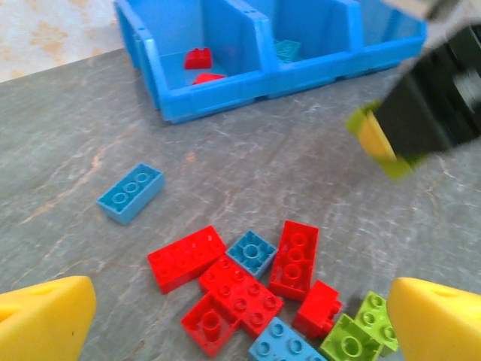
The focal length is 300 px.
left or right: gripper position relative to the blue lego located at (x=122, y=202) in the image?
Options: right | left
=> right
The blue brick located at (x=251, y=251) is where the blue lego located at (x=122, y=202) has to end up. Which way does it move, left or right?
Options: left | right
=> right
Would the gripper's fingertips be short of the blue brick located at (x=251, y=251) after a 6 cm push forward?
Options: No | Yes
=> Yes
